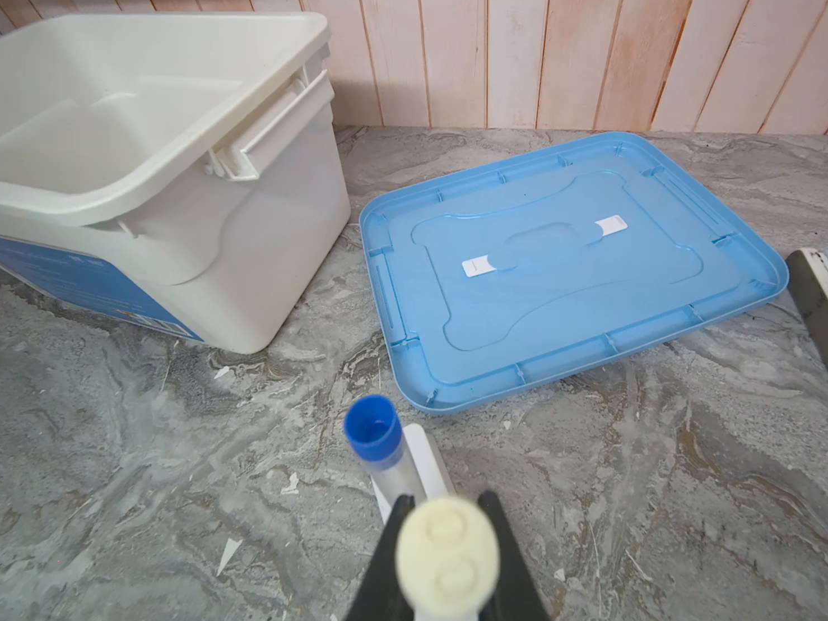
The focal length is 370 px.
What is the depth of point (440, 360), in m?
0.30
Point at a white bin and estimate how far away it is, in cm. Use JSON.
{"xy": [57, 180], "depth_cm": 38.4}
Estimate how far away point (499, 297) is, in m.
0.33
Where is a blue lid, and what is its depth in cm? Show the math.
Location: (550, 259)
Edge pixels: (379, 316), (724, 205)
Span in pixels = √((724 − 379)² + (316 − 205)²) = 362 px
Physical span ≈ 34.1 cm
Distance = focal length × physical span / span in pixels = 370 × 34.1 / 362 = 34.9 cm
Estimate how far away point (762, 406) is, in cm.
26.2
